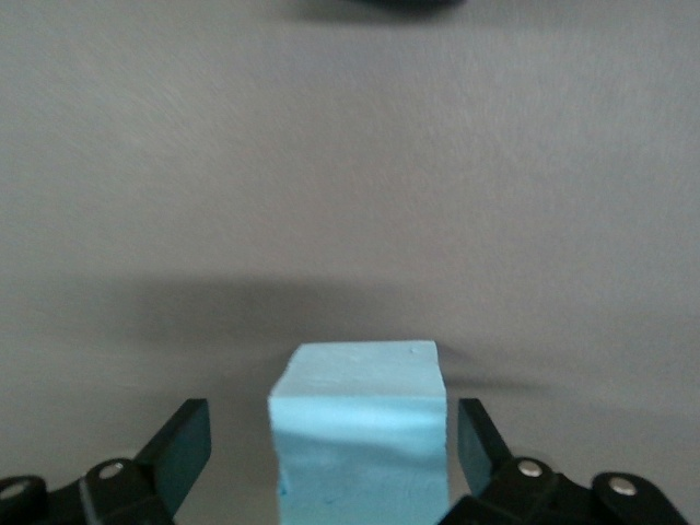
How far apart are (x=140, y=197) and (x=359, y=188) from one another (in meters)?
0.10

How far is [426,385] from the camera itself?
145 mm

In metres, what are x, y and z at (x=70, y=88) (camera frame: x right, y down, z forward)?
(-0.131, -0.082, 0.195)

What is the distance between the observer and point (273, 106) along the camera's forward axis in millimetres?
190

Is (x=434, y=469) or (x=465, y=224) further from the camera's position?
(x=465, y=224)

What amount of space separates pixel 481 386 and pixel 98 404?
0.625ft

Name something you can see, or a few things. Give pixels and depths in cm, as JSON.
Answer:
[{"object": "blue block", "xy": [361, 427], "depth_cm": 13.8}]

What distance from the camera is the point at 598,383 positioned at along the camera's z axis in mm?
194

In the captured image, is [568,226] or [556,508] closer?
[556,508]

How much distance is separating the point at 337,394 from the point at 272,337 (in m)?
0.07

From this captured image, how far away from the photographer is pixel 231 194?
196 millimetres

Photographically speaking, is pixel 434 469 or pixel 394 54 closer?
pixel 434 469

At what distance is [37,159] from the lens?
0.20 meters

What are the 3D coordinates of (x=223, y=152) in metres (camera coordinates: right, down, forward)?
(-0.059, -0.051, 0.194)

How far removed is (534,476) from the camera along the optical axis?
0.329 feet

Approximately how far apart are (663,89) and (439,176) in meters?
0.10

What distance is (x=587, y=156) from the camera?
18.3 cm

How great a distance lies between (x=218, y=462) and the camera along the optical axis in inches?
8.36
